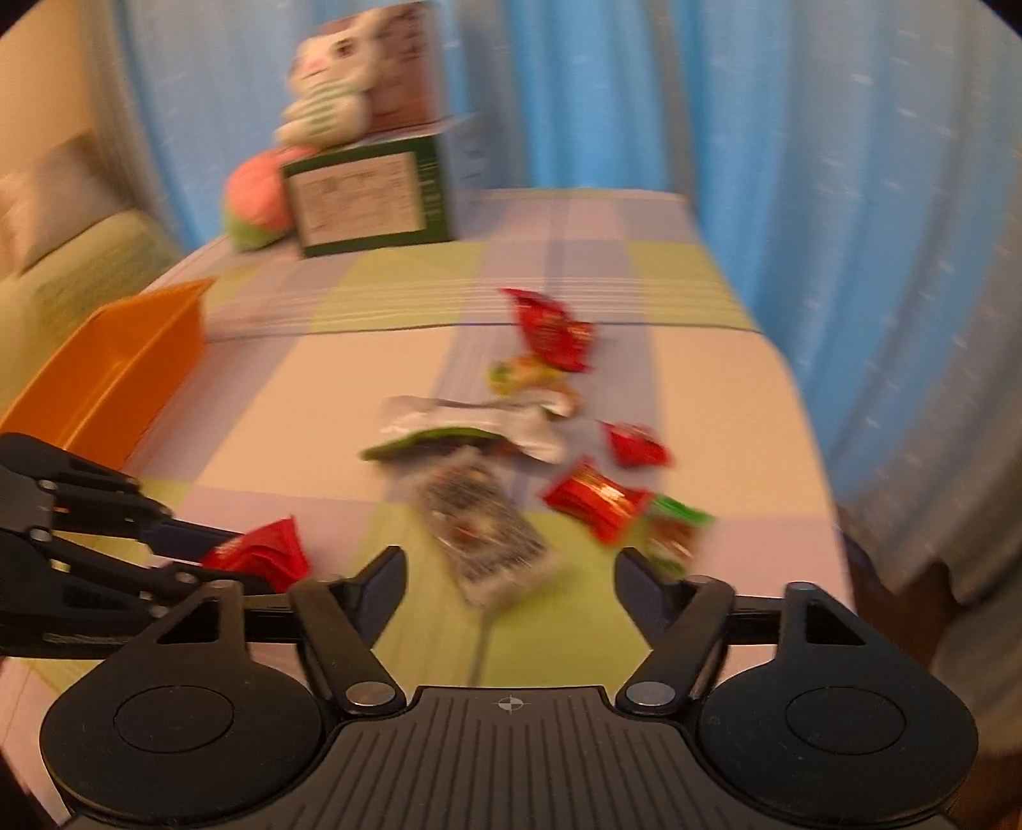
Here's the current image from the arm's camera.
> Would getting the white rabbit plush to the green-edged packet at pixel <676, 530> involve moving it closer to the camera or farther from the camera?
closer
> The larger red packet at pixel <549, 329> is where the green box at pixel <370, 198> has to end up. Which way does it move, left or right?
right
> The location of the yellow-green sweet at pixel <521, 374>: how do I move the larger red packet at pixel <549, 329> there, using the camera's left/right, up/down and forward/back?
left by 1.7 centimetres, down by 2.7 centimetres, forward by 1.4 centimetres
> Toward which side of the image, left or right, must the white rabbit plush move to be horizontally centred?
right
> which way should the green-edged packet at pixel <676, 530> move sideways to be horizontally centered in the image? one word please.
left
